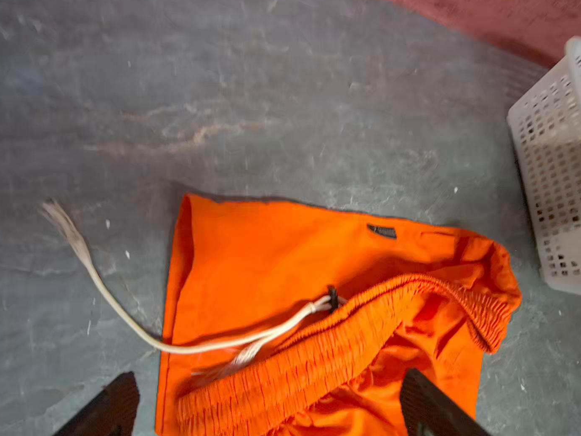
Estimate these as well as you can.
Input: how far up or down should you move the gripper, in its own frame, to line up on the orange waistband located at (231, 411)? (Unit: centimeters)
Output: down: 13.1
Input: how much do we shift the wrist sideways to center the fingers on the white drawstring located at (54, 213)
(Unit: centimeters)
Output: left: 16.9
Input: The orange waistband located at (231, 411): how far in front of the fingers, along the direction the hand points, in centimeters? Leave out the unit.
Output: 7.4
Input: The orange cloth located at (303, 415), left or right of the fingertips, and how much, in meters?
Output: right: 0.031
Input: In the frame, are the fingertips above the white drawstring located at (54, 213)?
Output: no
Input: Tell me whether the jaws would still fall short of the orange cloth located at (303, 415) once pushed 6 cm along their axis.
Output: yes
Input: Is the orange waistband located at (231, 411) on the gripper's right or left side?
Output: left
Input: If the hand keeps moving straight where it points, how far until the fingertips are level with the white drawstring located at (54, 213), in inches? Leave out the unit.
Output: 5.8
